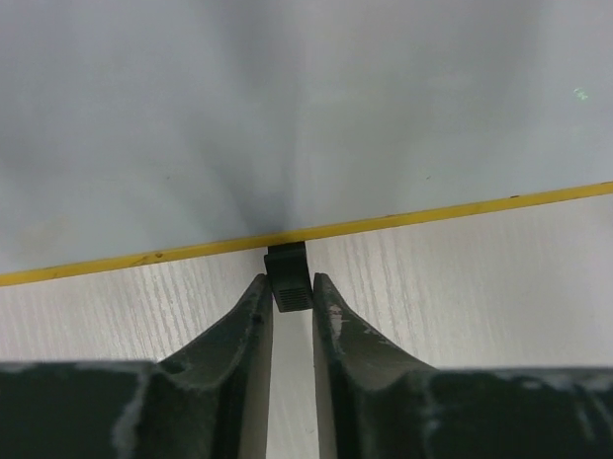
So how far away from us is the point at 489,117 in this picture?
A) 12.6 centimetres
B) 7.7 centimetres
A
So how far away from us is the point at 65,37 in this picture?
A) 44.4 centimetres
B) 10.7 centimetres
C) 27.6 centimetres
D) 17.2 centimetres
B
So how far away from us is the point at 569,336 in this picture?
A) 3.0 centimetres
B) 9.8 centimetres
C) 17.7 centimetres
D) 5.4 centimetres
C
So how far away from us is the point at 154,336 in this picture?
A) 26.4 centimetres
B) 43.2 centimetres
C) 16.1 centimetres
C
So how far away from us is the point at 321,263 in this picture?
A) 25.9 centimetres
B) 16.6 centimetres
B
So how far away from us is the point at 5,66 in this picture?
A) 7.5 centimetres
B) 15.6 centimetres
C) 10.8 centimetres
C
